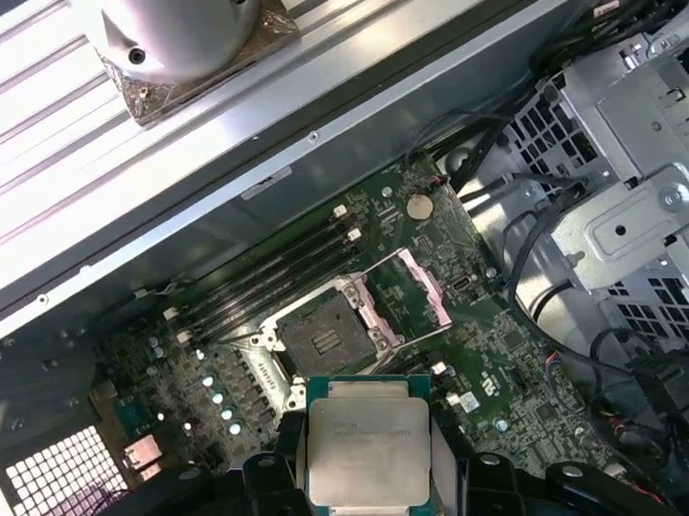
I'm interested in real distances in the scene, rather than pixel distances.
Distance between point [145, 499] and point [492, 104] please
Round it. Say it as you would aloud.
=> thirteen inches
Distance between point [187, 123] and point [123, 273] please
Round it. Say it as you would aloud.
=> seven inches
Distance between point [17, 183] and point [142, 25] please
Round it. Say it as you would aloud.
=> seven inches
Range to point [123, 273]? Round it. Say it as you would aloud.
=> nine inches
So is point [17, 183] further from the camera than 10 inches, would you say? Reply YES or NO.
=> YES
Point [145, 499] vs point [161, 289]: is the first one nearer the camera? Reply YES or NO.
=> YES
